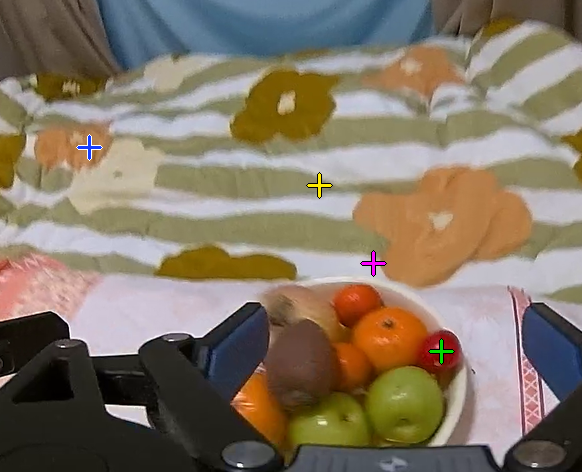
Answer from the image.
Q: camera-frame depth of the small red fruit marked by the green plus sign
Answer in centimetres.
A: 32.3 centimeters
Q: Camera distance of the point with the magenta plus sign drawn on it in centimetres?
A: 72.1 centimeters
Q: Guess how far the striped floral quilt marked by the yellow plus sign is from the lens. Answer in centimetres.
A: 87.5 centimeters
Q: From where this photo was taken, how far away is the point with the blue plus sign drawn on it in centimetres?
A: 115.4 centimeters
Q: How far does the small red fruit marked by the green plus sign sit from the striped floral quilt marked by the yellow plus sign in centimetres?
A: 58.0 centimeters
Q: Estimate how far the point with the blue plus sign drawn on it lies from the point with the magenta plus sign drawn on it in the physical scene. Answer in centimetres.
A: 80.5 centimeters
